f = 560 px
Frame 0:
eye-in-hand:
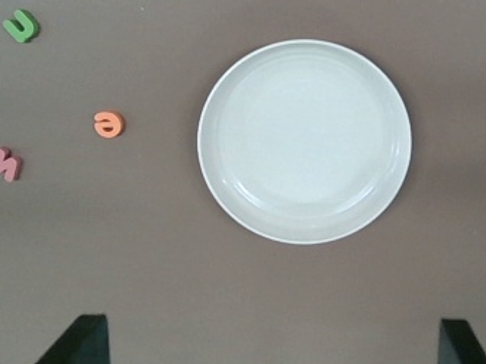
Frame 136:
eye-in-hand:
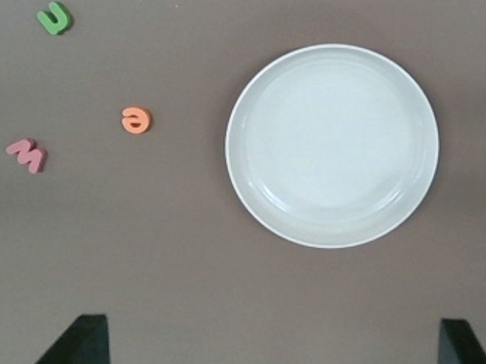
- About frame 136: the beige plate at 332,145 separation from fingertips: 382 millimeters
